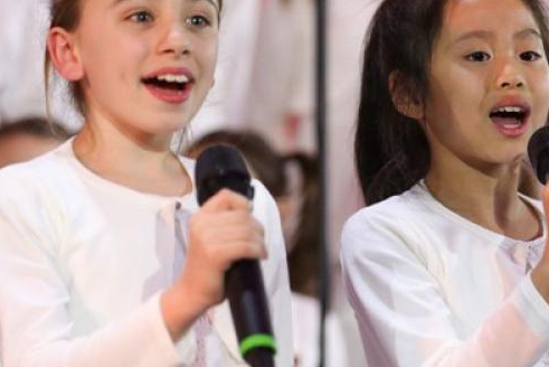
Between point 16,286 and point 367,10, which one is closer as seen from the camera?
point 16,286

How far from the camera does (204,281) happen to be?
347 centimetres

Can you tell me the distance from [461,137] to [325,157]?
7.30 ft

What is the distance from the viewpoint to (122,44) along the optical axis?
13.1 ft

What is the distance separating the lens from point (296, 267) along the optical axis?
7742 millimetres

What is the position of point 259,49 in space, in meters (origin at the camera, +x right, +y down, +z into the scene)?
(-0.03, -0.30, 8.45)

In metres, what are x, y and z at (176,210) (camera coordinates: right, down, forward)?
(-0.11, 0.03, 4.00)

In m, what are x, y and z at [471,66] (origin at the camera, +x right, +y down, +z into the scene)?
(0.22, -0.13, 4.25)

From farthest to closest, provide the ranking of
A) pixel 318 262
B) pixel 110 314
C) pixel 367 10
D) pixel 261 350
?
pixel 367 10
pixel 318 262
pixel 110 314
pixel 261 350

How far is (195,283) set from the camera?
3.49m

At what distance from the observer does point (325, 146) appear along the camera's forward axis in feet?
21.3

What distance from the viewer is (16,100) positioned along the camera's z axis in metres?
7.51

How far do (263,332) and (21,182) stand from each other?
711mm

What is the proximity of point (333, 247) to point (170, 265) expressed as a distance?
149 inches

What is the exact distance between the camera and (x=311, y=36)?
828 centimetres

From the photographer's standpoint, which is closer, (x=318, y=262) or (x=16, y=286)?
(x=16, y=286)

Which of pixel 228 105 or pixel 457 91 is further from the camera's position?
pixel 228 105

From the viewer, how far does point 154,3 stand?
13.2 ft

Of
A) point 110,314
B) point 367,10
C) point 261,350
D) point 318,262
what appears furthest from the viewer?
point 367,10

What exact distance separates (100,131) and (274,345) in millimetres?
821

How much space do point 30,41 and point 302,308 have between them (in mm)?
757

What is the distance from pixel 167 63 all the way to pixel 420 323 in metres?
0.40

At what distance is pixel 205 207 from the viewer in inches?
138
